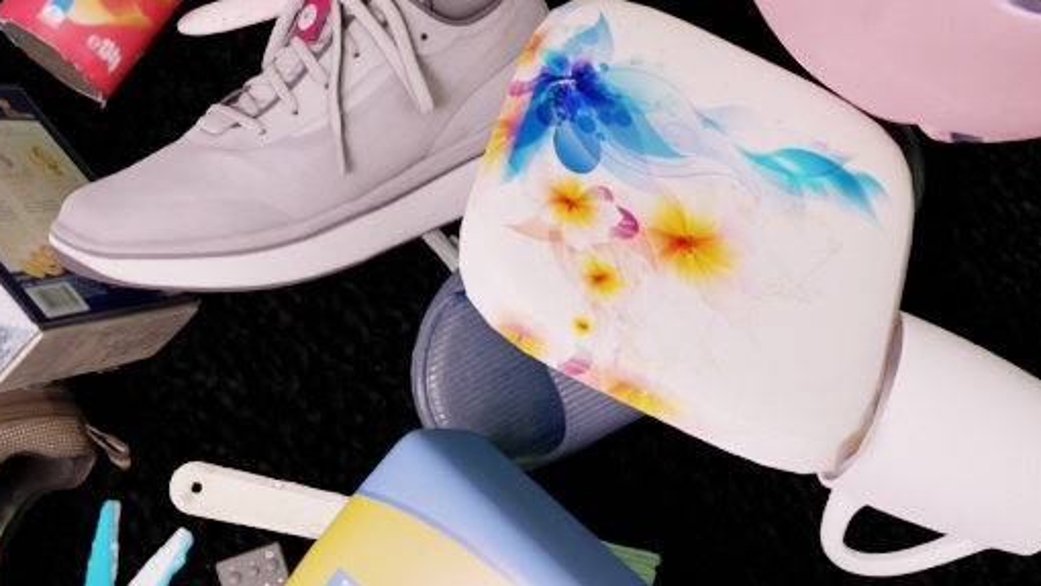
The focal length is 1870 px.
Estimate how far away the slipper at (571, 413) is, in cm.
81.2
